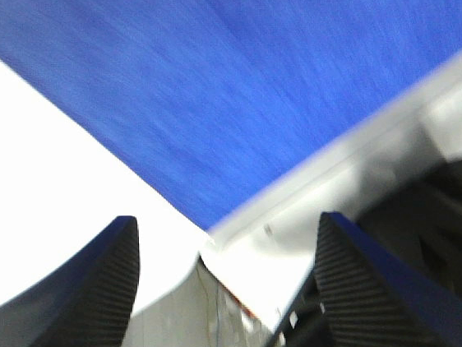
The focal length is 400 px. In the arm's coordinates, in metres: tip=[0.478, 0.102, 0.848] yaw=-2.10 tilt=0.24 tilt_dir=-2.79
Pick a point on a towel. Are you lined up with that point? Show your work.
Towel: pixel (212, 72)
Where the gripper would land: (185, 91)
Offset right in the picture: about 0.014 m
Offset up in the picture: about 0.009 m
Picture right, in the arm's axes = (cos(yaw), sin(yaw)) = (cos(-2.10), sin(-2.10)) = (-0.505, -0.863)
Picture up, in the arm's axes = (-sin(yaw), cos(yaw)) = (0.863, -0.505)
Move = offset right * picture right + offset up * picture up = 0.014 * (-0.505, -0.863) + 0.009 * (0.863, -0.505) = (0.001, -0.017) m
Goal = tip + move = (0.478, 0.102) + (0.001, -0.017) = (0.479, 0.085) m
Distance to move = sqrt(0.001^2 + (-0.017)^2) = 0.017 m
Lined up (within 0.02 m)? 0.017 < 0.02, so yes
